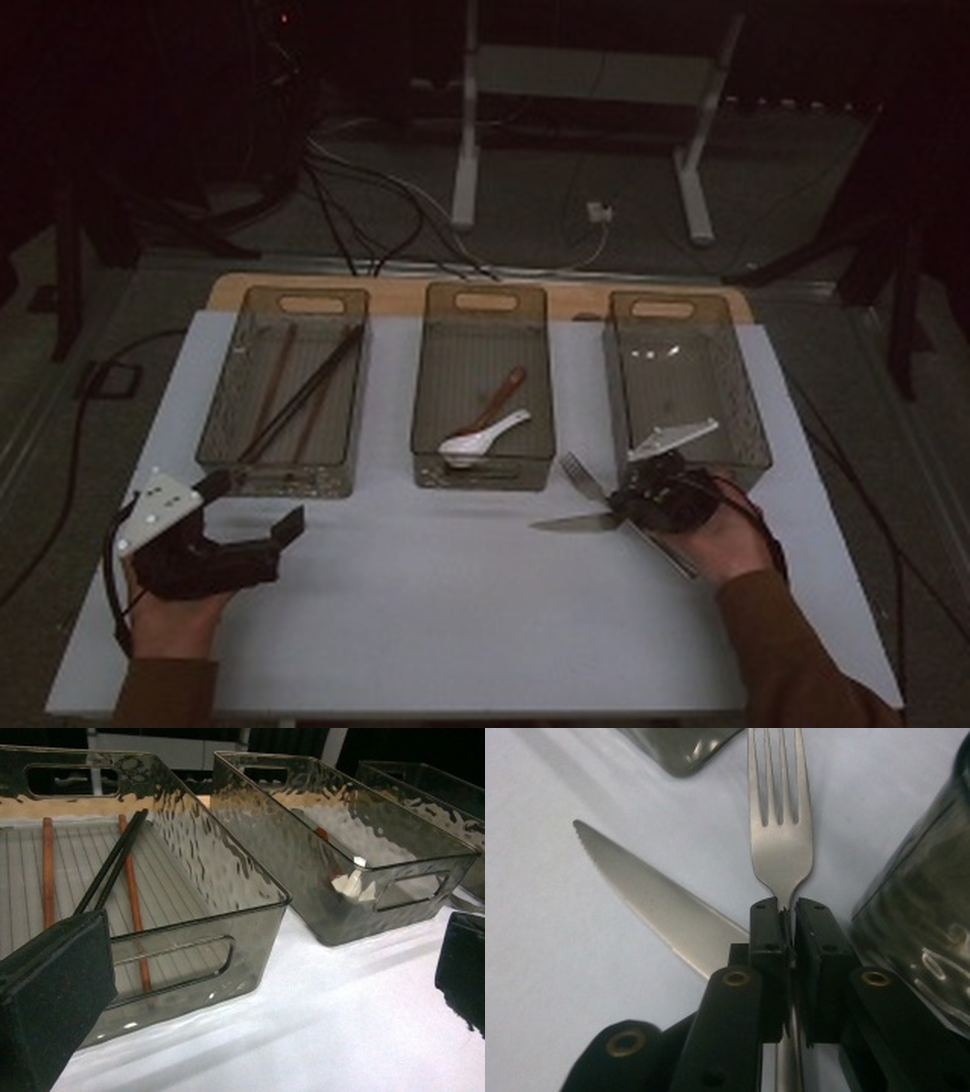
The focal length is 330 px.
For this image, determine the depth of the table knife seen at (653, 906). No need to be exact. 5 inches
If you measured from the camera, how much farther would point (563, 823) be than the metal fork seen at (782, 851)? No need to be exact. 1 inch
Given point (820, 927) and point (602, 769), return the one closer to the camera. point (820, 927)
Depth reading at point (740, 777)? No need to be exact. 5 inches
How far away from the viewer does point (557, 953) sit? No need to be exact. 5 inches
From where this photo was taken, how far away is point (673, 841)? No need to be exact. 5 inches
Give me the range from the camera to point (650, 1000). No need to be exact. 5 inches
